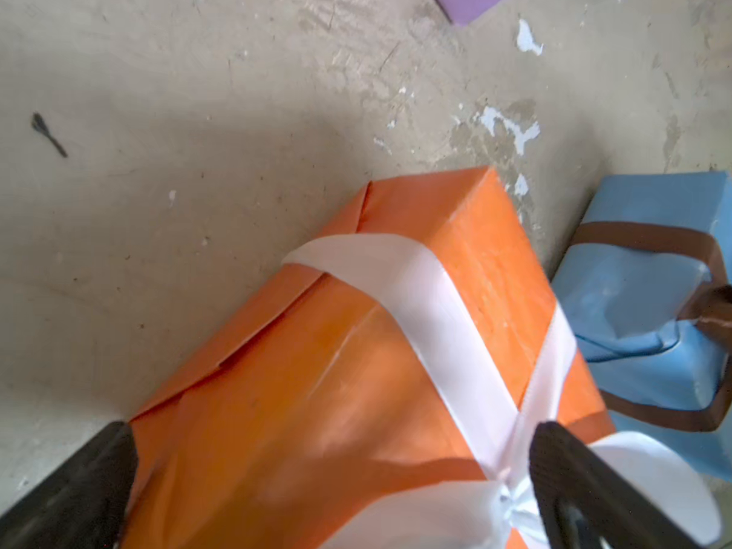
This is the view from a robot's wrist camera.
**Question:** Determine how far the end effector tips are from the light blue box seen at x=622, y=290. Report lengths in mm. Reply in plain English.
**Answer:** Straight-line range from the fingertips to the light blue box seen at x=622, y=290: 222 millimeters.

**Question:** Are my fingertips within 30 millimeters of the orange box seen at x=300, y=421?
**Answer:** yes

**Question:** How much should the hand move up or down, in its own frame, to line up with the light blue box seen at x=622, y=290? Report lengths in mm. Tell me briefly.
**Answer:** Shift 57 millimeters down.

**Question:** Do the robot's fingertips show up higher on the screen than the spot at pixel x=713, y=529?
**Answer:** Yes.

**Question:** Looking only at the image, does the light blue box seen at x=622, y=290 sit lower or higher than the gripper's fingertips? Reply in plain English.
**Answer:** The light blue box seen at x=622, y=290 is higher in the image.

